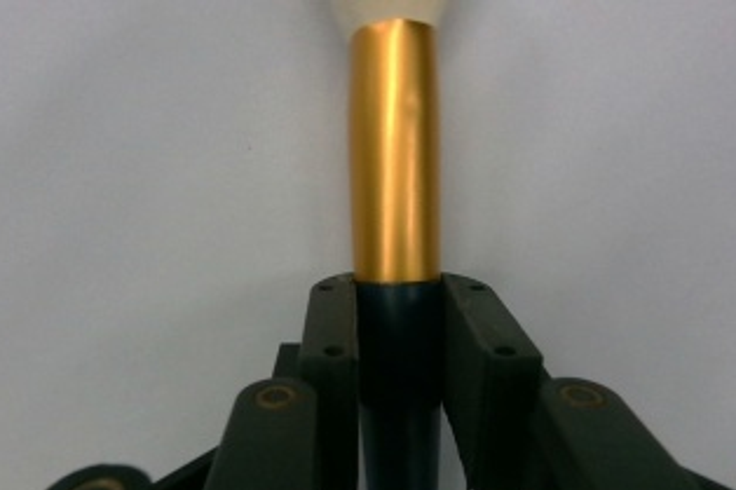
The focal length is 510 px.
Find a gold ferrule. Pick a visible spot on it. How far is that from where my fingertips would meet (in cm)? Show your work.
Where the fingertips would meet: pixel (399, 315), depth ~ 11.4 cm
Gold ferrule: pixel (392, 87), depth ~ 8.4 cm
Ahead = object depth - fingertip depth = 8.4 - 11.4 = -3.0 cm
Right of the fingertips ~ -0.4 cm
Down from the fingertips ~ -3.9 cm
Distance = sqrt(ahead**2 + right**2 + down**2) = sqrt((-3.0)**2 + (-0.4)**2 + (-3.9)**2) = 4.9 cm
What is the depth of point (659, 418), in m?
0.116
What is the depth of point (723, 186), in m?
0.115
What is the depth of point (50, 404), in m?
0.115
